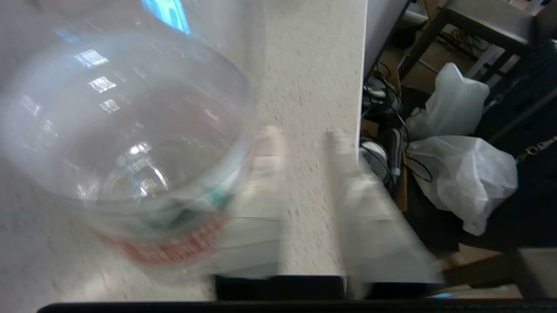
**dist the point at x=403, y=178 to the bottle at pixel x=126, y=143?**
776 millimeters.

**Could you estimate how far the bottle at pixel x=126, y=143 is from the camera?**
186 millimeters.

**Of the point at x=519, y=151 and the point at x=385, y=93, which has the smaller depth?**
The point at x=519, y=151.

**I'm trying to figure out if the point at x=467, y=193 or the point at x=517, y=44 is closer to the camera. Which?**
The point at x=467, y=193.

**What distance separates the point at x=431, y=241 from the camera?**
841 millimeters.

